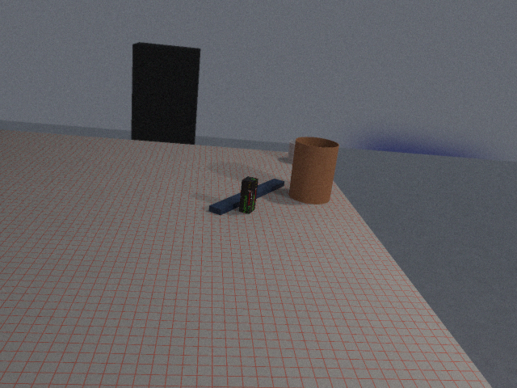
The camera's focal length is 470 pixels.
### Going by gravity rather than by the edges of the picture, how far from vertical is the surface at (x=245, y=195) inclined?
Approximately 0 deg

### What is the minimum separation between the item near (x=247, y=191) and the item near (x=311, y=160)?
Approximately 9 centimetres

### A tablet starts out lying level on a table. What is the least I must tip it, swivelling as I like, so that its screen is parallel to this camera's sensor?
Approximately 71 deg

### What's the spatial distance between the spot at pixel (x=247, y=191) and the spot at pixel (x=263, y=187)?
Approximately 11 centimetres

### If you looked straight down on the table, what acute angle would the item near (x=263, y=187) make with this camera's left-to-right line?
Approximately 58 deg

